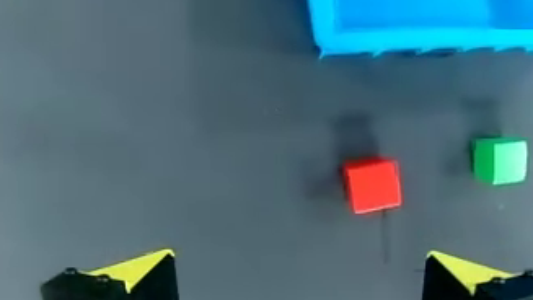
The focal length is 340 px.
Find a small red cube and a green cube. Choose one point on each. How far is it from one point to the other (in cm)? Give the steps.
Small red cube: at (372, 180), depth ~ 20.6 cm
Green cube: at (499, 157), depth ~ 20.4 cm
Difference in the image plane ~ 9.2 cm
Depth difference = 20.6 - 20.4 = 0.2 cm
Distance = sqrt(difference in the image plane**2 + depth difference**2) = sqrt(9.2**2 + 0.2**2) = 9.2 cm
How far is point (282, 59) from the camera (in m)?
0.229
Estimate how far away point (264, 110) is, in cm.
23.0
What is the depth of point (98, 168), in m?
0.227
